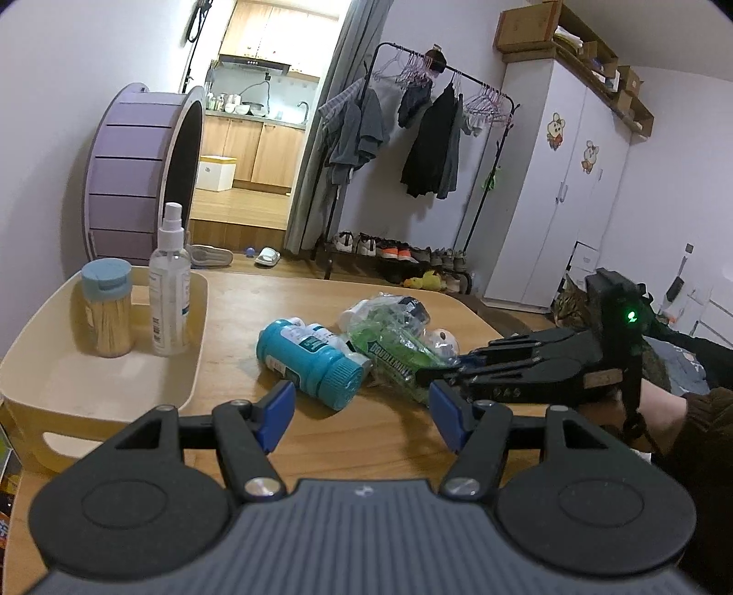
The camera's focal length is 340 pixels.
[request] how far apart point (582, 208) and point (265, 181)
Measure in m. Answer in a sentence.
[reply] Point (582, 208) and point (265, 181) sit about 3.016 m from each other.
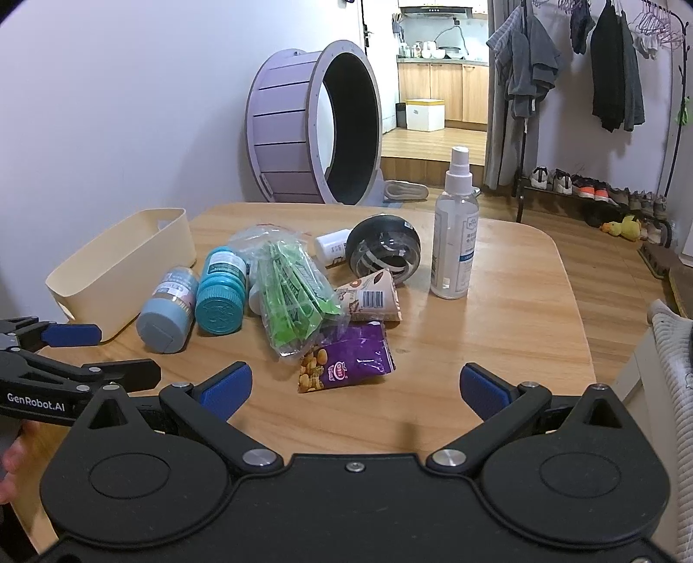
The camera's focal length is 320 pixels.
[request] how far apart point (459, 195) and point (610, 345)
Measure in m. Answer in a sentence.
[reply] Point (459, 195) and point (610, 345) sit about 1.032 m from each other.
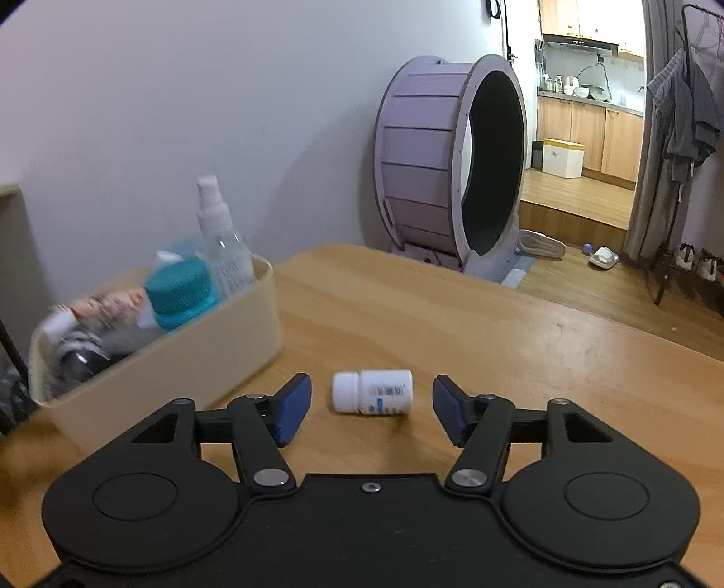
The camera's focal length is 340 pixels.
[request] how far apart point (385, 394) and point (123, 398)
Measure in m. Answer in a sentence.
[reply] Point (385, 394) and point (123, 398) sit about 0.155 m from each other.
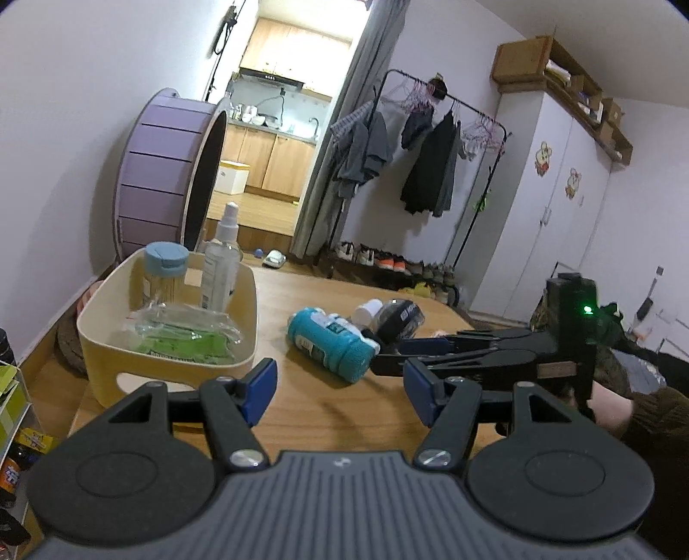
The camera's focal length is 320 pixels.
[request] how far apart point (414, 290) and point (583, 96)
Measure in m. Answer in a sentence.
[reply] Point (414, 290) and point (583, 96) sit about 2.225 m from each other.
